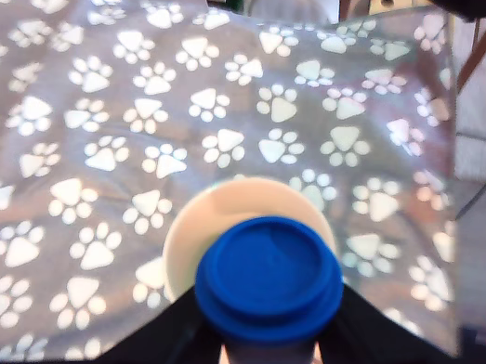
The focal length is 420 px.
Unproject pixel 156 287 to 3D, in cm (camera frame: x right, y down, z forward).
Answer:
(-5.4, 6.6, 26.5)

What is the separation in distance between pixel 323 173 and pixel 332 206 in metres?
0.03

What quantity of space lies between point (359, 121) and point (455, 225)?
0.10 metres

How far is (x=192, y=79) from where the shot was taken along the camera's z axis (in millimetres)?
337

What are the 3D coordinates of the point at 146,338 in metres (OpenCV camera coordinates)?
(-0.020, 0.033, 0.089)

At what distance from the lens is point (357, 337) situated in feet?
0.28

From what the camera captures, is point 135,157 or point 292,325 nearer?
point 292,325

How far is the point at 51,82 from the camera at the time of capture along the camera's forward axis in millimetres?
335

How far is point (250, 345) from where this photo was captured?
0.285ft

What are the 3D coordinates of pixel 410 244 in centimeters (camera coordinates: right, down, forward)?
(10.7, 4.0, 27.1)

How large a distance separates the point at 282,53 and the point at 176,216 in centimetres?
16.1

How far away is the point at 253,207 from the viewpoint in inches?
8.97

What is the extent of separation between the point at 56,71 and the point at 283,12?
3.175 feet

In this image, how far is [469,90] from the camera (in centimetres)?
112.1

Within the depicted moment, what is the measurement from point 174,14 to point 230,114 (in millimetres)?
116

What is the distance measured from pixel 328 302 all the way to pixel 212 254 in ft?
0.09

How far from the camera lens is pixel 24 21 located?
0.37 m

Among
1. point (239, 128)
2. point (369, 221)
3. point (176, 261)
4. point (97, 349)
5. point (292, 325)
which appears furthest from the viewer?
point (239, 128)

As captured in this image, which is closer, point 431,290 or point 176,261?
point 176,261

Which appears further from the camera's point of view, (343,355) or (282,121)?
(282,121)

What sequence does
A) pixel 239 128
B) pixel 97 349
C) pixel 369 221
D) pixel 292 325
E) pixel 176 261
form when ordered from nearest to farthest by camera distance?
pixel 292 325
pixel 176 261
pixel 97 349
pixel 369 221
pixel 239 128

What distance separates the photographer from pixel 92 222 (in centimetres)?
28.6

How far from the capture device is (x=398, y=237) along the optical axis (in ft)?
0.90
